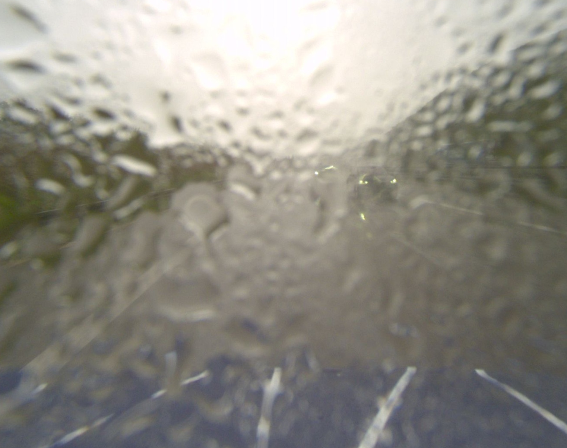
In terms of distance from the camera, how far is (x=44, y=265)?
7339mm

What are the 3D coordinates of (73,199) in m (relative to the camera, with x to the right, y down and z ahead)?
(-8.99, -1.10, 16.65)

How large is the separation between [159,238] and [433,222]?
7.24 metres

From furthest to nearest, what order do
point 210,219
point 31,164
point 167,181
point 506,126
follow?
point 506,126, point 167,181, point 31,164, point 210,219

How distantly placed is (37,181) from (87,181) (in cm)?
390

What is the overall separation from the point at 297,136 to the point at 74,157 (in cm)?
2326

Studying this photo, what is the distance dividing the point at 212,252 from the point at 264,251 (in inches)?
39.3

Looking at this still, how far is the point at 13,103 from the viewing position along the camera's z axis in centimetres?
2078

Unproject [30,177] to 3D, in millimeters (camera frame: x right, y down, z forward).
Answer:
(-10486, -1971, 16001)

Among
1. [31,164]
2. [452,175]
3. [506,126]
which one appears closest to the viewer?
[31,164]

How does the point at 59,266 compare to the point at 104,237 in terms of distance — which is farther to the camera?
the point at 104,237

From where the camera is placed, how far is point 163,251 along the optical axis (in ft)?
27.0

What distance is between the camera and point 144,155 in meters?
34.5

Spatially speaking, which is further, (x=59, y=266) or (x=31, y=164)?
(x=31, y=164)

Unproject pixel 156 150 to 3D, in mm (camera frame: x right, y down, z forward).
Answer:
(-13387, -7734, 40196)

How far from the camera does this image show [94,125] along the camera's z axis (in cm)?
2891

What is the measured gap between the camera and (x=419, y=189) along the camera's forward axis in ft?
39.5

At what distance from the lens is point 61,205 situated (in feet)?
50.5

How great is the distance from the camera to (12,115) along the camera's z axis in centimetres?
2008

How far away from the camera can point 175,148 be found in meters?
51.3

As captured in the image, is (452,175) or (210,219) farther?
(452,175)

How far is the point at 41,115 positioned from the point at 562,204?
26250 millimetres

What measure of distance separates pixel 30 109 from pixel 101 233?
1542 centimetres
